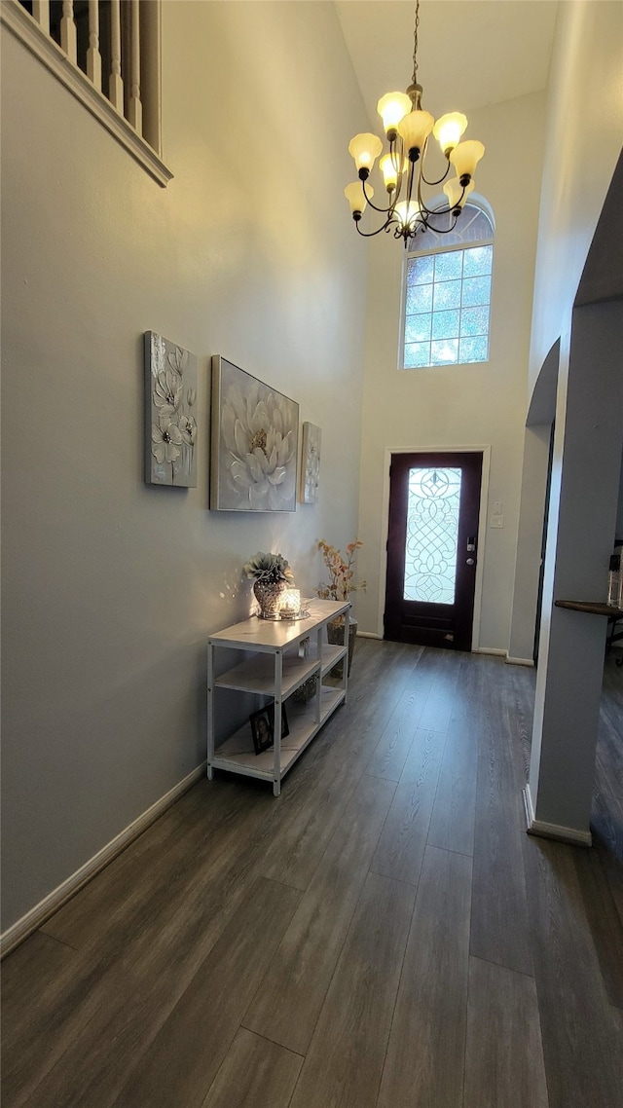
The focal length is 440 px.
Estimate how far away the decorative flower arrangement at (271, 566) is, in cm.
237.3
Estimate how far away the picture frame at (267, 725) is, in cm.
224.0
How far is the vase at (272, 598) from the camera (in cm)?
246.9
